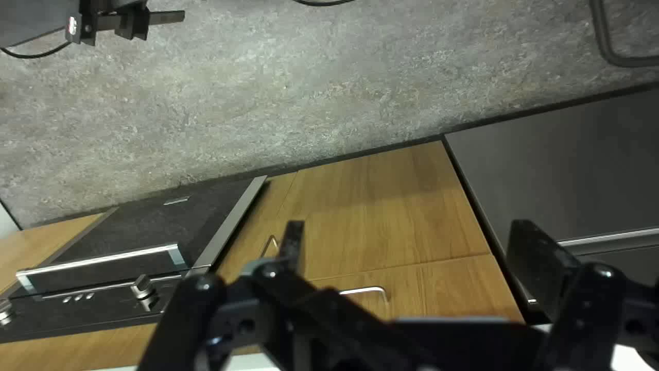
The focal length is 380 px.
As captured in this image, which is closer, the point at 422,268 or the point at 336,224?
the point at 422,268

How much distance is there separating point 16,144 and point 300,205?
4.043ft

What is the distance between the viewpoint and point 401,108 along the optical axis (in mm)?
1230

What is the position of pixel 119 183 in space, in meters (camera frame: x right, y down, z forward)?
(-0.809, -0.009, 1.446)

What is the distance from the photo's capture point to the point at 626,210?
596 millimetres

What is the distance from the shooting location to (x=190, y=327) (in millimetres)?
91

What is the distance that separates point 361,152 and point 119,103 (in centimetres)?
86.5

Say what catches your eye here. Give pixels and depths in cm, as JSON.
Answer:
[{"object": "drawer", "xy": [453, 288], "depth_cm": 55.9}]

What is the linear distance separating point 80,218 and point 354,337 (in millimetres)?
1655

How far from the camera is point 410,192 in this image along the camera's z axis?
2.850ft

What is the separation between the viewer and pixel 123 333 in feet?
2.281

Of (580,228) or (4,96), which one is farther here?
(4,96)

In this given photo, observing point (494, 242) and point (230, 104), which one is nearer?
point (494, 242)

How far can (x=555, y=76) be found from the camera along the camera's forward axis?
3.741 feet

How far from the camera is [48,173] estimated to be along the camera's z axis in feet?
4.830

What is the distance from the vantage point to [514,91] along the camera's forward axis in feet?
3.846

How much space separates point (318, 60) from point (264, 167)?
423 mm

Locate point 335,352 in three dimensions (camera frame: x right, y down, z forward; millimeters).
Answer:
(1, 36, 83)
